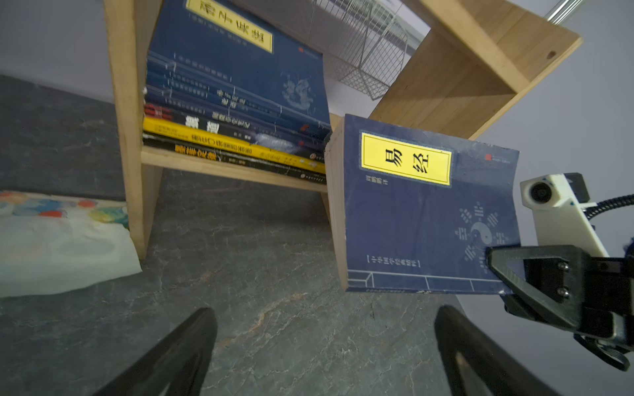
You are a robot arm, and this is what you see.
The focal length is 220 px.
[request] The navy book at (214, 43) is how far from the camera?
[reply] It's about 22.6 centimetres away.
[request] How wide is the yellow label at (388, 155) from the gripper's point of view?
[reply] Somewhere near 2.9 centimetres.
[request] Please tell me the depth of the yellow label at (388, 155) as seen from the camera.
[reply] Maybe 18.8 centimetres.
